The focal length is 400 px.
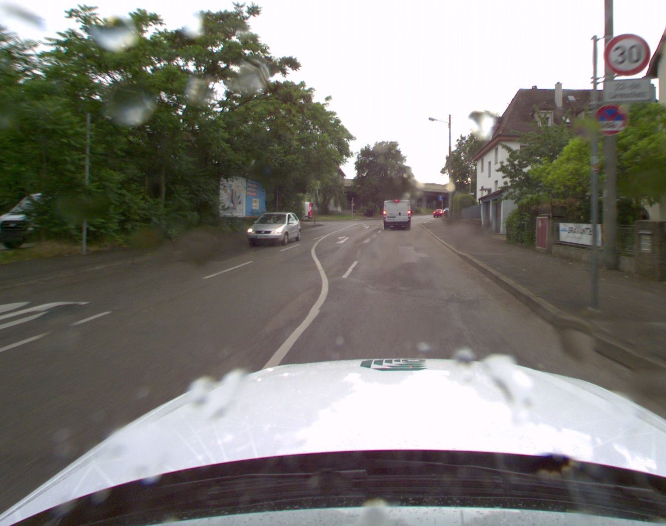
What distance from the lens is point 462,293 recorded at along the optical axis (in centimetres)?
715

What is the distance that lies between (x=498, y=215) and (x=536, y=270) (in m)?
17.2

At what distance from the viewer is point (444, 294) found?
23.0ft

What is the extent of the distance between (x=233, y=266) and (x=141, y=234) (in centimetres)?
629

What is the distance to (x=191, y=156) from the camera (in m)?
20.2

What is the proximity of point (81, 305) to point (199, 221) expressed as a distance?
1345 cm

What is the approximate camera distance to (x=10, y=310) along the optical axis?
7044 millimetres

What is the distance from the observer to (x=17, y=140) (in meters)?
12.4

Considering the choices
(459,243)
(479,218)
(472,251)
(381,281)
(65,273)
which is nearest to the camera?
(381,281)

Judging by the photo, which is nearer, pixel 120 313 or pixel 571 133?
pixel 120 313

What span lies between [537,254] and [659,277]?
14.9 ft

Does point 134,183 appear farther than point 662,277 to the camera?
Yes

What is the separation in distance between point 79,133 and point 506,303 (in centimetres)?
1199

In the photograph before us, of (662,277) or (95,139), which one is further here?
(95,139)

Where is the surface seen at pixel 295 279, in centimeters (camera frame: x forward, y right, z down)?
(921, -78, 32)

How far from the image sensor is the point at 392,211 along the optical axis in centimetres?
2858

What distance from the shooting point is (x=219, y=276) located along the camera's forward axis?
9777 mm

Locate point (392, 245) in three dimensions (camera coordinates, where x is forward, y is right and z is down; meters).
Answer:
(17.01, 2.64, -0.77)

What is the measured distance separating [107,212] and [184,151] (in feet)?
13.8

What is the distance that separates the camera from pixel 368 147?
245 ft

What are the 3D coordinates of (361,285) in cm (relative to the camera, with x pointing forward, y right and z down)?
(804, 62, 43)

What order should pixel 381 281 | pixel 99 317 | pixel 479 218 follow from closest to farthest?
pixel 99 317
pixel 381 281
pixel 479 218

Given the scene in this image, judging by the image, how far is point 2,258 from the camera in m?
11.0
